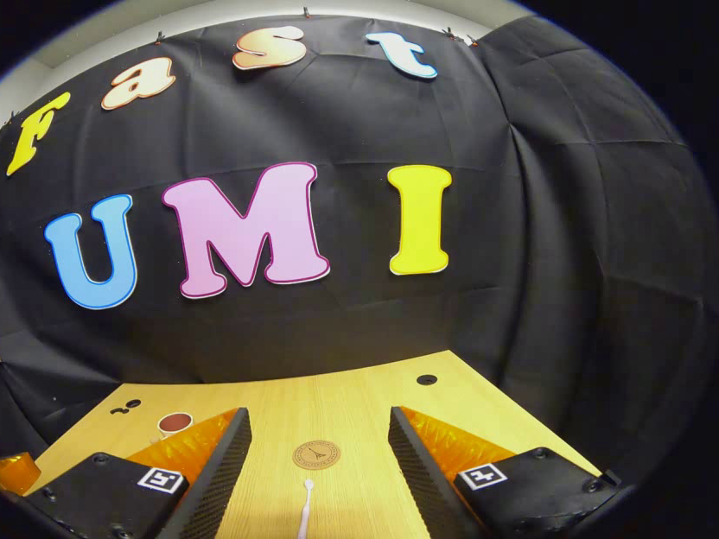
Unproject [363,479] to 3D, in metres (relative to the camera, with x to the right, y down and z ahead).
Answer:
(0.027, 0.379, 0.327)

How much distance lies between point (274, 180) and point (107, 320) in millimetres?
617

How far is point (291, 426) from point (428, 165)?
2.494 ft

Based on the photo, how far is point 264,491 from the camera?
0.287 meters

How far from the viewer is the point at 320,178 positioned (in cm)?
60.6

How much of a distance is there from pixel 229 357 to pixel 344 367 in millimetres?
318

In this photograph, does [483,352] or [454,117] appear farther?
[483,352]

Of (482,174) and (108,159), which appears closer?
(108,159)

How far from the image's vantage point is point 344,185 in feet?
2.045

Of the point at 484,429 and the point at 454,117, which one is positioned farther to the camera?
the point at 454,117

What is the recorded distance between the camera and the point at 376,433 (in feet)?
1.491

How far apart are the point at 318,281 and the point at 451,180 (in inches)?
17.92

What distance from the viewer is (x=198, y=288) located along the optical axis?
0.565 m

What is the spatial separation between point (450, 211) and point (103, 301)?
94.7 centimetres

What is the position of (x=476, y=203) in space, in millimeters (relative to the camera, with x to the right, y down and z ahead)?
(327, -207, 701)

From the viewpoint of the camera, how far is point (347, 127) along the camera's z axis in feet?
1.956

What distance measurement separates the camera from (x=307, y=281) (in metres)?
0.641

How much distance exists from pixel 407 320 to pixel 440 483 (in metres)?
0.679

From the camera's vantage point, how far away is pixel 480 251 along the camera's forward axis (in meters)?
0.730

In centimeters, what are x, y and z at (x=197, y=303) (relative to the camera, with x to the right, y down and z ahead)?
(-38.4, 8.9, 57.7)

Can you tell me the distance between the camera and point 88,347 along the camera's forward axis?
0.502 meters
